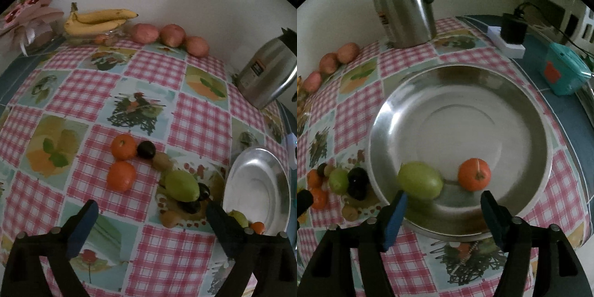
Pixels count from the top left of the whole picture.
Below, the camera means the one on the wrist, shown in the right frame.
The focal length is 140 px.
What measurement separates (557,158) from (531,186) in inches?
3.15

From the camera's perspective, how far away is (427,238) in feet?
0.476

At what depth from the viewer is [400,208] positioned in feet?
0.298

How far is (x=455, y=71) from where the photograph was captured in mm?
190

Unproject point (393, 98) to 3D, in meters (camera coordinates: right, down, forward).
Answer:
(-0.074, -0.073, 0.183)

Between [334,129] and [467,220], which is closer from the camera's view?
[467,220]

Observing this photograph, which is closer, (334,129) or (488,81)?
(488,81)

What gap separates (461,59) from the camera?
0.231 metres

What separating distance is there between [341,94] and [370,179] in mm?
248

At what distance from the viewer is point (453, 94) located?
0.667ft

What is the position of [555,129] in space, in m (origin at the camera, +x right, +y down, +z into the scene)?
(0.179, -0.035, 0.174)

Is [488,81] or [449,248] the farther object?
[488,81]

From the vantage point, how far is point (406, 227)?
15.3cm

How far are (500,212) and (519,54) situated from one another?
12.03 inches

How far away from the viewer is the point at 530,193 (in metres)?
0.128

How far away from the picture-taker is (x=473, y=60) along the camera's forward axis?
22.9 cm

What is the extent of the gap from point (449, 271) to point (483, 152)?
16.0 cm
